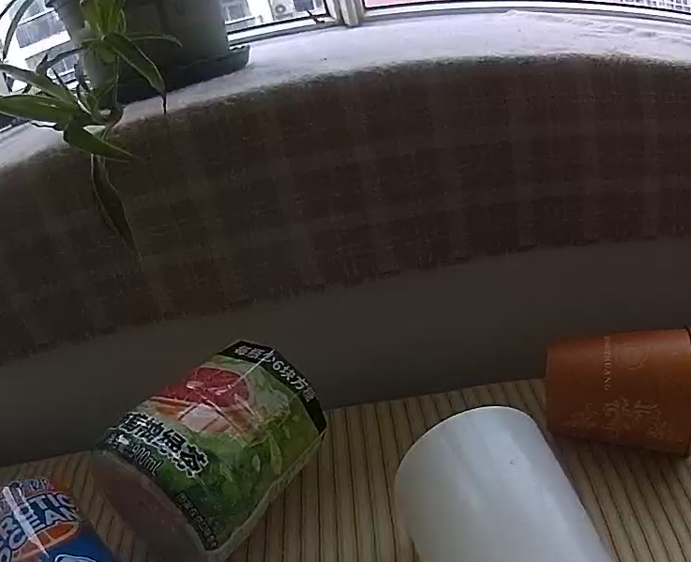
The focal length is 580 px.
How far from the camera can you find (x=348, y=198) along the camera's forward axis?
346 mm

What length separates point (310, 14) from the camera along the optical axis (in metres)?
1.008

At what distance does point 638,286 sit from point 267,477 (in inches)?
12.00

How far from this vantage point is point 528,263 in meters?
0.380

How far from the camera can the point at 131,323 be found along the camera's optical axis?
1.202 feet

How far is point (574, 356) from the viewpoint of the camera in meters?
0.292

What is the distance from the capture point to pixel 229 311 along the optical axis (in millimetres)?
371

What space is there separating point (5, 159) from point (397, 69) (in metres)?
0.256

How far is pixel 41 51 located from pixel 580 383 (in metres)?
1.110

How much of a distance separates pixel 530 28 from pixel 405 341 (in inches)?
13.40

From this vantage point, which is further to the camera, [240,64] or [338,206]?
[240,64]

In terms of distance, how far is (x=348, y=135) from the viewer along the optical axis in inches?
13.01

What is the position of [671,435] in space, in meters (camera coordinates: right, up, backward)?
(0.173, -0.067, -0.260)

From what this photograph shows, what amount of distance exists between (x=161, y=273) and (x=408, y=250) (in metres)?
0.155

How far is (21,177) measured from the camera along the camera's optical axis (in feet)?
1.033

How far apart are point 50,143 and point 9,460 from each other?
0.854 feet

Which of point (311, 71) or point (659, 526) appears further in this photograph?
point (311, 71)

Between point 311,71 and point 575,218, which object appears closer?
point 311,71

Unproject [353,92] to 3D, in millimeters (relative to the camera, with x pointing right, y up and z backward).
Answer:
(8, 109, -321)

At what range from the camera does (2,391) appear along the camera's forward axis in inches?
14.79

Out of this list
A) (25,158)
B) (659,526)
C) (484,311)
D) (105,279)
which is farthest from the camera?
(484,311)

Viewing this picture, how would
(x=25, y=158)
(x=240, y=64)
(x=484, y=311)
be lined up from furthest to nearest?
(x=240, y=64), (x=484, y=311), (x=25, y=158)

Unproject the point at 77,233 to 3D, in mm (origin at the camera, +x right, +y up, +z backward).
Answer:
(-164, 37, -336)
